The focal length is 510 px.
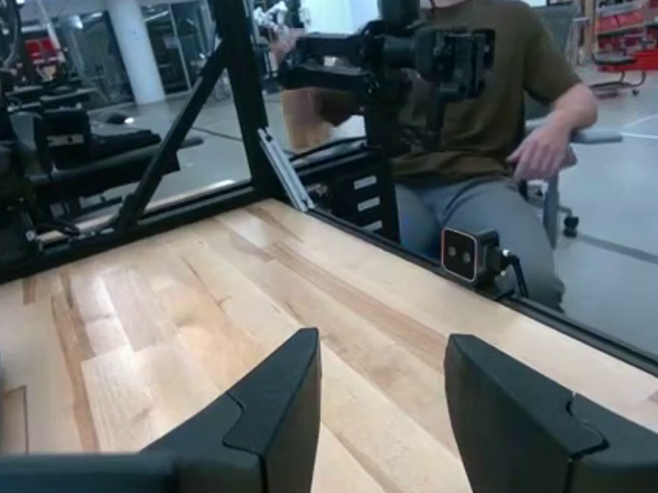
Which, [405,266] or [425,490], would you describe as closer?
[425,490]

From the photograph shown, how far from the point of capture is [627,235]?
2.32 m

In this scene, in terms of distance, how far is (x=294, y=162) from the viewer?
86.0cm

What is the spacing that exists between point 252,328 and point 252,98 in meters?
0.43

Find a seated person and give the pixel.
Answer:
(489,86)

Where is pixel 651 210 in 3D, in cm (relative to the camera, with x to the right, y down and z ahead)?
(163.7, -18.2, 252.2)

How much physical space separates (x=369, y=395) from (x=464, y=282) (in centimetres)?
16.7

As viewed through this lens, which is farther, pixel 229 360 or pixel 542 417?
pixel 229 360

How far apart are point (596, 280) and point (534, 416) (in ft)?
7.30

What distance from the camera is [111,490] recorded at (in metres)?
0.04

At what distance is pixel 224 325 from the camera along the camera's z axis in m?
0.46

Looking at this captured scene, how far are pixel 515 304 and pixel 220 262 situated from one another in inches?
13.11

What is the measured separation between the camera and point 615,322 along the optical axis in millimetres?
1750

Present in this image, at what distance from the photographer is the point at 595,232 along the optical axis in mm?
2389

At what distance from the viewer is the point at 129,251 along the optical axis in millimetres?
667

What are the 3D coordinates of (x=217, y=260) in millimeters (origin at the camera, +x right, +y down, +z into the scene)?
(-132, 17, 597)

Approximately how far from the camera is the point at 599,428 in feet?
0.21

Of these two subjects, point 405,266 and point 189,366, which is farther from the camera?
point 405,266
